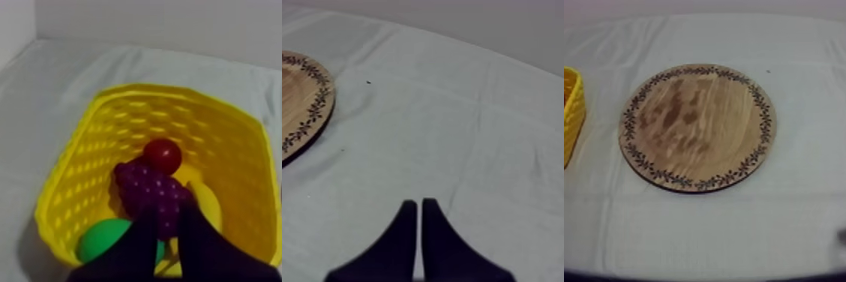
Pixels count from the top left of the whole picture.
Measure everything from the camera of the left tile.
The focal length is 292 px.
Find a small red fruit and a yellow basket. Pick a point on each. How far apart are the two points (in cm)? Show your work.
Small red fruit: at (162, 155), depth ≈ 33.9 cm
Yellow basket: at (240, 150), depth ≈ 32.1 cm
Gap in the image plane ≈ 8.9 cm
Depth gap = 33.9 - 32.1 = 1.8 cm
Distance = √(gap in the image plane² + depth gap²) = √(8.9² + 1.8²) = 9.1 cm
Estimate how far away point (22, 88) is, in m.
0.500
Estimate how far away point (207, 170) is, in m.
0.366
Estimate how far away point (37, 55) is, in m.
0.604
